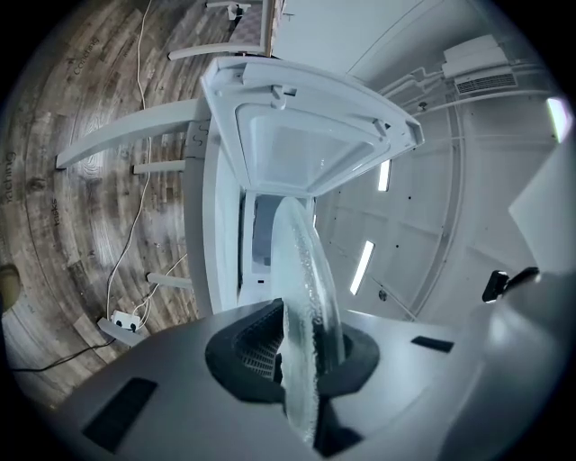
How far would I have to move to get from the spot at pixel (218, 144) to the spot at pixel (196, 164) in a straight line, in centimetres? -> 5.4 cm
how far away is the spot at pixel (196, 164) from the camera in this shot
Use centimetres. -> 18.8 cm
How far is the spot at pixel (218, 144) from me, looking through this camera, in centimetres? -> 17.1 cm
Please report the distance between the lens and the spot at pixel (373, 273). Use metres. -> 2.619 m
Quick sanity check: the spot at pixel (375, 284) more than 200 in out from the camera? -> No
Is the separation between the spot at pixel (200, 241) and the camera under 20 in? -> Yes
